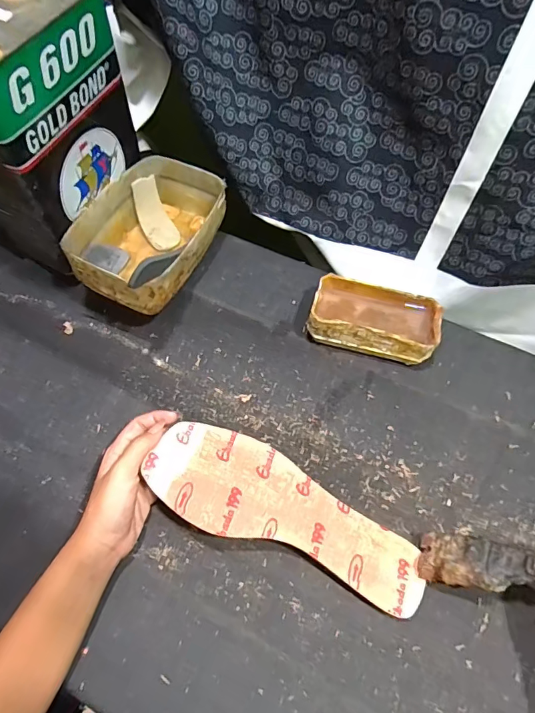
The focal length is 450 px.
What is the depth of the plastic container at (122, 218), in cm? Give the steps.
Endpoints: (195, 167), (98, 294)
True size ≈ 18.3 cm
Size in pixels = √((195 - 98)² + (294 - 167)²) = 160 px
Distance from the camera = focal length · true size / size in pixels = 450 · 18.3 / 160 = 51.5 cm
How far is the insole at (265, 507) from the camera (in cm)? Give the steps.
Endpoints: (142, 462), (425, 589)
True size ≈ 25.8 cm
Size in pixels = √((425 - 142)² + (589 - 462)²) = 310 px
Distance from the camera = focal length · true size / size in pixels = 450 · 25.8 / 310 = 37.5 cm
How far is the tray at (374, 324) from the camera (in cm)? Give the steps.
Endpoints: (312, 303), (441, 336)
True size ≈ 14.1 cm
Size in pixels = √((441 - 312)² + (336 - 303)²) = 133 px
Distance from the camera = focal length · true size / size in pixels = 450 · 14.1 / 133 = 47.7 cm
